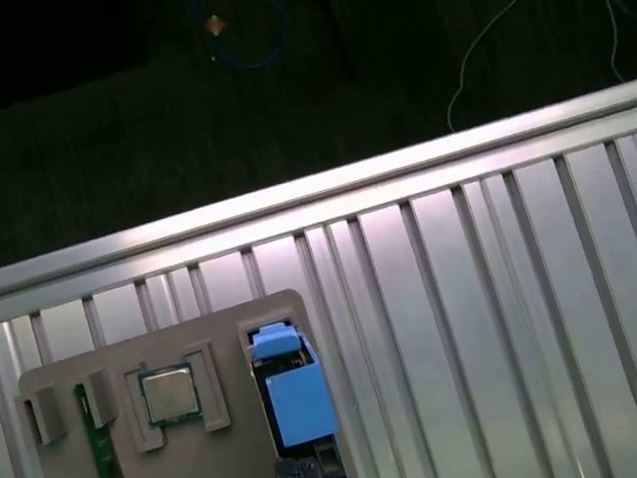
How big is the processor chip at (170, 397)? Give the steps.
Real size: about 3.7 cm
Edges: (163, 368), (176, 422)
Size in pixels = sqrt((176 - 163)^2 + (422 - 368)^2) = 56 px
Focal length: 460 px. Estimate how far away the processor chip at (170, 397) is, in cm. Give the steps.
Distance = focal length * real size / size in pixels = 460 * 3.7 / 56 = 30.4 cm
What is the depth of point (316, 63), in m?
1.174
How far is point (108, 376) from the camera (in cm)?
31.2
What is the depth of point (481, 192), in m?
0.330
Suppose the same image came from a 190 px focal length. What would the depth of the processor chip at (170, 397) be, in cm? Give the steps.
Distance = focal length * real size / size in pixels = 190 * 3.7 / 56 = 12.6 cm
